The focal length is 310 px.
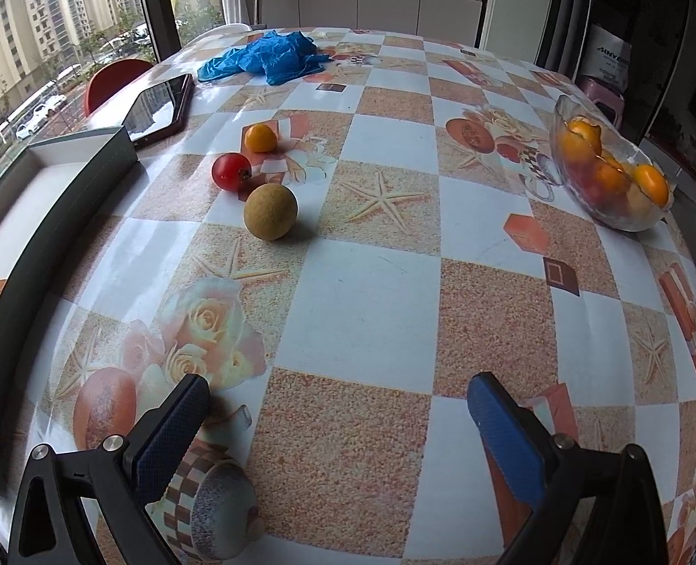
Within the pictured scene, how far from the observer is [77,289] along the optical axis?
0.424 feet

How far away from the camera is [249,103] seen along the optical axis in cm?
23.4

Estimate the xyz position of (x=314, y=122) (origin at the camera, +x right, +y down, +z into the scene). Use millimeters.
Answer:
(-25, -123, 210)

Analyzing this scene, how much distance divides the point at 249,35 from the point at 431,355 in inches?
23.76

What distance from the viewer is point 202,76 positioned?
0.925ft

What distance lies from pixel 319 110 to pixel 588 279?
0.229m

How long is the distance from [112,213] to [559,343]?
0.912ft

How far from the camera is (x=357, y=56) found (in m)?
0.314

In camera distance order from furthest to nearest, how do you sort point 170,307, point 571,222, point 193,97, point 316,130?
point 193,97
point 316,130
point 571,222
point 170,307

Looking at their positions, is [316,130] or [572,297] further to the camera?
[316,130]

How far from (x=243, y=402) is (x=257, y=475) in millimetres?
29

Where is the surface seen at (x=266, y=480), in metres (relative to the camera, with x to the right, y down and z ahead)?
(-0.029, 0.072, 0.091)

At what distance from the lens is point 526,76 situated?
0.339 meters

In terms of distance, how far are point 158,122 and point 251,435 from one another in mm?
269

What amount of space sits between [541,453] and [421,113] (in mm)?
249

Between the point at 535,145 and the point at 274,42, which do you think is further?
the point at 274,42

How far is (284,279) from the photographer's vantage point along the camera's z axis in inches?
5.37

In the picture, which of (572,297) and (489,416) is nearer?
(489,416)

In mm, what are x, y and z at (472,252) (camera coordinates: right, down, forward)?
(63, -16, 147)

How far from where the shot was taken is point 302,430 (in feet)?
0.335

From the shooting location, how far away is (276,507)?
0.282 ft

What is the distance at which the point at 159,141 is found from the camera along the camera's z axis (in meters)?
0.208

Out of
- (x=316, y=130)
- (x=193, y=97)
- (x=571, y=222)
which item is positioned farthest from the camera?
(x=193, y=97)
